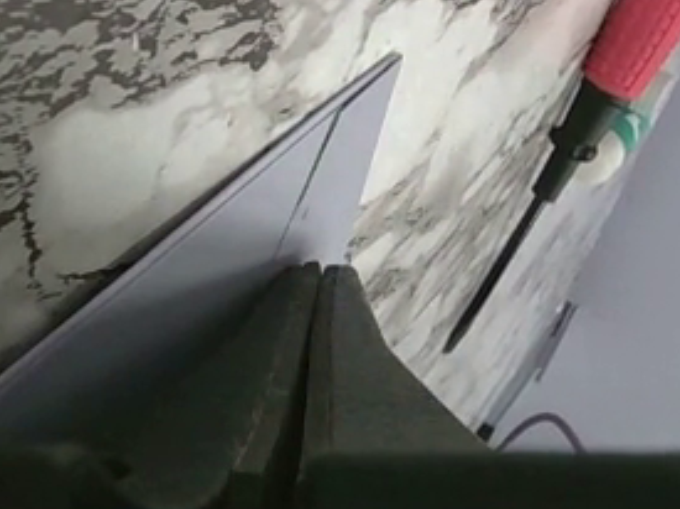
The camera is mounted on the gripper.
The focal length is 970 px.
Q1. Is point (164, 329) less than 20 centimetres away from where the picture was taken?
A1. yes

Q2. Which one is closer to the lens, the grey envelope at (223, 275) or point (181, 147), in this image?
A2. point (181, 147)

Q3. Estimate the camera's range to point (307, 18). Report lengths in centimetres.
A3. approximately 10.9 centimetres

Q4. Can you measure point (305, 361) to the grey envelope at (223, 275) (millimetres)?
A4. approximately 22 millimetres

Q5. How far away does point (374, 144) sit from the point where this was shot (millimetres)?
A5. approximately 151 millimetres

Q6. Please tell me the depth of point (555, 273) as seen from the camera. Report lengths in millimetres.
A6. approximately 627 millimetres

